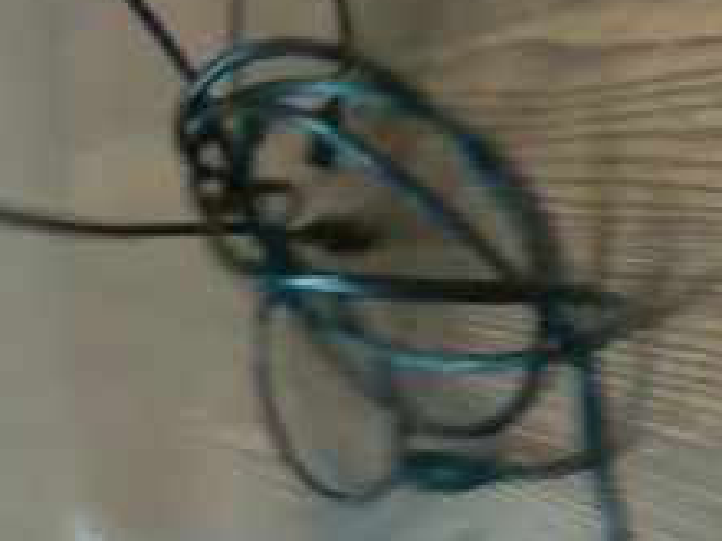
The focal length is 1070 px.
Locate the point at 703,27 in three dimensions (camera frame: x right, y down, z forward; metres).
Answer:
(0.082, -0.058, 0.245)

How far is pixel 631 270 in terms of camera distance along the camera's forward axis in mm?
277

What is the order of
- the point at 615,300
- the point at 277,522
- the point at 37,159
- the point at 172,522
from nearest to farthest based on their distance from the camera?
the point at 615,300 → the point at 277,522 → the point at 172,522 → the point at 37,159

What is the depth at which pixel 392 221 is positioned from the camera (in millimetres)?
401

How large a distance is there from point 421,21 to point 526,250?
97 mm

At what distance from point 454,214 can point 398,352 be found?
0.07 meters

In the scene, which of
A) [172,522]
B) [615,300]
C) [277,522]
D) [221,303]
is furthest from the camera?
[172,522]

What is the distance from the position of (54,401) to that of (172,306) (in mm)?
306

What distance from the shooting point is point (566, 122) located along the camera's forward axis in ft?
0.98

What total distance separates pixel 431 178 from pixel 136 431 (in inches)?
18.33

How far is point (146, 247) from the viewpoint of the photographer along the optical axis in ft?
2.37

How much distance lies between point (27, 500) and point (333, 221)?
58.7 cm

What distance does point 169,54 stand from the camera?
2.108 feet

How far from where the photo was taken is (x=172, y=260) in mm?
670

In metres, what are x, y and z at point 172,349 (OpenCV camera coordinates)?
(-0.112, 0.048, 0.685)

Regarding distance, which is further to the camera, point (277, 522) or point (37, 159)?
point (37, 159)

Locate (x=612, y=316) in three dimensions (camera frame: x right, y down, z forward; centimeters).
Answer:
(6.9, 1.3, 28.6)

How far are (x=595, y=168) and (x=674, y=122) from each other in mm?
35

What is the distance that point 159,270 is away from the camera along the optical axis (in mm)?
695

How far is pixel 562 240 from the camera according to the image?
304mm

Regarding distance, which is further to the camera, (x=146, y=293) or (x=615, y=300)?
(x=146, y=293)

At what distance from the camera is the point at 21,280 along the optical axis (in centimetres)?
92.1
